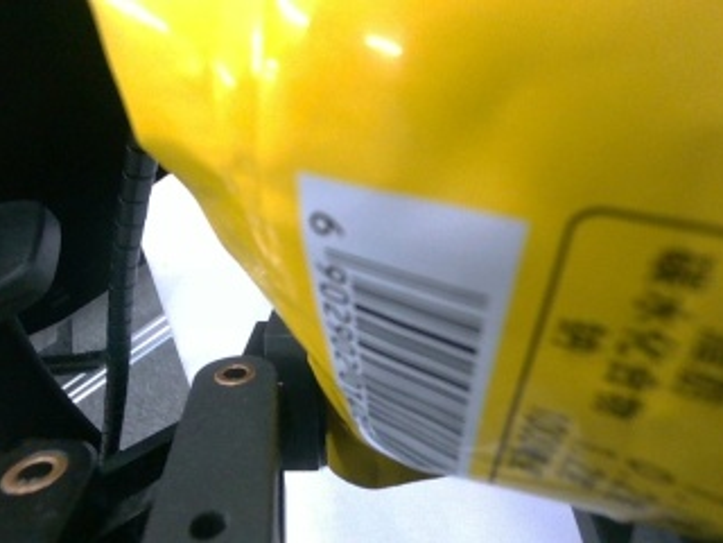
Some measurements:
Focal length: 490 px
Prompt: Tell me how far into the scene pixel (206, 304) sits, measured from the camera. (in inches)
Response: About 12 inches.

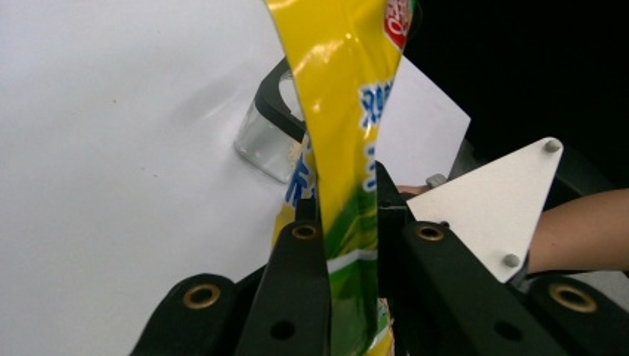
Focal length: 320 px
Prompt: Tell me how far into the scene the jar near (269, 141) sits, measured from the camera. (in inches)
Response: About 12 inches.

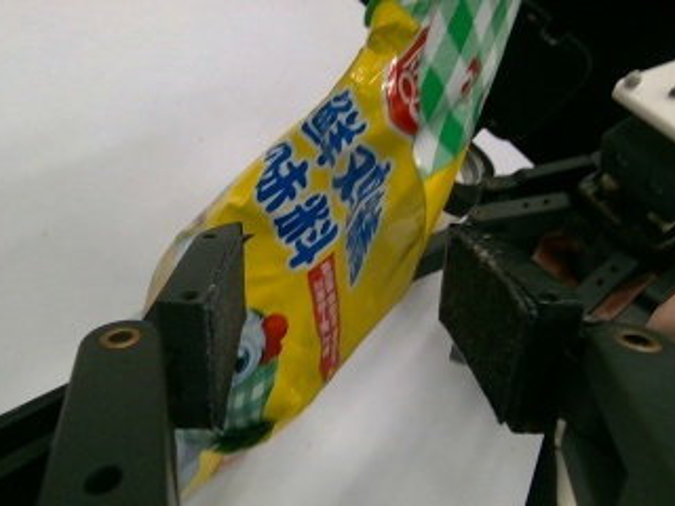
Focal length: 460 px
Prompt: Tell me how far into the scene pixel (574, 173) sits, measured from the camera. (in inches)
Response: About 10 inches.

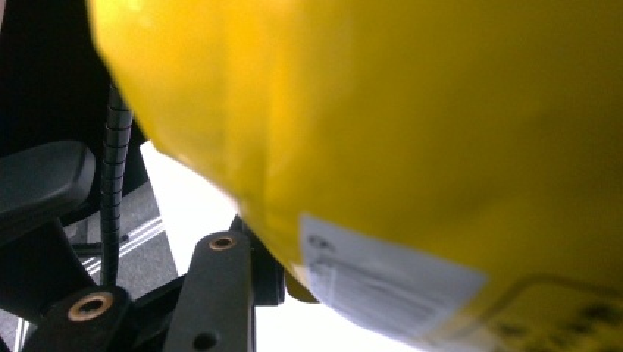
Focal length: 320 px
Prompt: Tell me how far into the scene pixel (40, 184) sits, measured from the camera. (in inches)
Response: About 8 inches.

